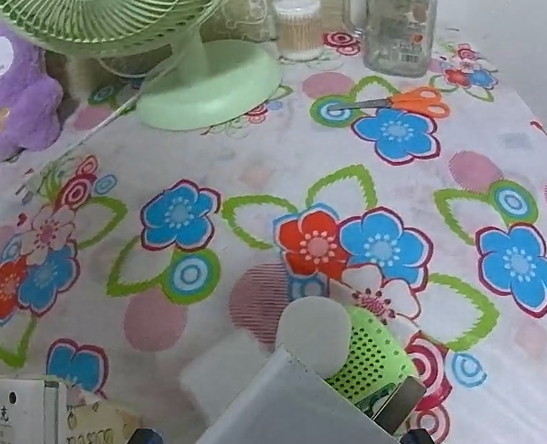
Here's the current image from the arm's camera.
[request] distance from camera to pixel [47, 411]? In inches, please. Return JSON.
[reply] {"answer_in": 4.5}
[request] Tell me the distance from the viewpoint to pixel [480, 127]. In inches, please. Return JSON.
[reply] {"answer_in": 15.3}
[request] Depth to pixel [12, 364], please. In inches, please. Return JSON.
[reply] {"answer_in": 11.6}
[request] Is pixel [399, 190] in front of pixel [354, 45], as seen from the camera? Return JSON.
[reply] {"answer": true}
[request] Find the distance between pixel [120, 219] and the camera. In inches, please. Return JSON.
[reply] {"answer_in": 14.6}
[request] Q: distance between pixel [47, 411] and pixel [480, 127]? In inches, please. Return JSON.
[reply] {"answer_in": 17.1}
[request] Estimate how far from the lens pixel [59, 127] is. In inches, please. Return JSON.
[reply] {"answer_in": 19.0}
